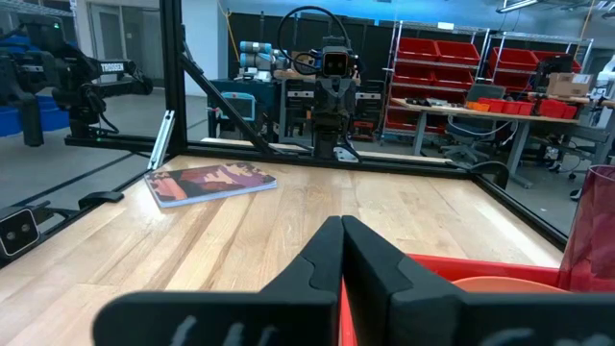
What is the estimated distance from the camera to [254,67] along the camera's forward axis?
2879 mm

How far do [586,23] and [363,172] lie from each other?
5.281 m

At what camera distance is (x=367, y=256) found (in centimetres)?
7.3

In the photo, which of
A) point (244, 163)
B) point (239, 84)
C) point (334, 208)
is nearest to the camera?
point (334, 208)

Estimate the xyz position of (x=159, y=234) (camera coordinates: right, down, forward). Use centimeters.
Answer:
(-20.5, 8.3, 42.2)

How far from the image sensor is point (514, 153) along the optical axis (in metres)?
3.471

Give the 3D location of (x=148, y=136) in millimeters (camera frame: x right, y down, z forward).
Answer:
(-427, -99, 821)

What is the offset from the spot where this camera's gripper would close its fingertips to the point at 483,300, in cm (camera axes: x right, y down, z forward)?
(0.9, -0.5, -7.5)

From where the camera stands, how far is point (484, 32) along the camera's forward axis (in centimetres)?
411.1

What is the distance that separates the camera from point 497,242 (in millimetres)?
484

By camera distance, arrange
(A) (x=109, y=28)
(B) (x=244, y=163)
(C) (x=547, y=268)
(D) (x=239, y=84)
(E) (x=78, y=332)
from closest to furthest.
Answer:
(E) (x=78, y=332) → (C) (x=547, y=268) → (B) (x=244, y=163) → (D) (x=239, y=84) → (A) (x=109, y=28)

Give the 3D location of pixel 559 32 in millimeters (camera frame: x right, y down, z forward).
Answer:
(3451, -1953, 4219)

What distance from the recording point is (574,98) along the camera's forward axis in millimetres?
3112

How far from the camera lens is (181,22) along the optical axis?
0.669 m

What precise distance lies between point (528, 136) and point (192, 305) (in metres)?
4.337

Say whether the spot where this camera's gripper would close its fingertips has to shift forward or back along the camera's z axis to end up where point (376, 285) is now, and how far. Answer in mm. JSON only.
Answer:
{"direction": "back", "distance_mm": 44}

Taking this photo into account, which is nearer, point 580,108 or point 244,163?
point 244,163

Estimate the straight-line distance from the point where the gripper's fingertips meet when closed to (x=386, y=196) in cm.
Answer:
52.7

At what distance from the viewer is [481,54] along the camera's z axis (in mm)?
4149

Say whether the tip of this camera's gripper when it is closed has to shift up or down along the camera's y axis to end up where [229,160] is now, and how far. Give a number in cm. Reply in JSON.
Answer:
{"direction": "up", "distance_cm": 5.3}

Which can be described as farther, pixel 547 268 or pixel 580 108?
pixel 580 108

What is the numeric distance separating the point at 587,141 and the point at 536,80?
33.93 inches

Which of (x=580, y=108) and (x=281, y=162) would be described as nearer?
(x=281, y=162)

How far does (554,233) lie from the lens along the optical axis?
499 mm

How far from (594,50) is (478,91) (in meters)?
2.139

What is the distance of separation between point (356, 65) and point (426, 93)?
402.2 centimetres

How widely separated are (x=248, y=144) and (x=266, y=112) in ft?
6.879
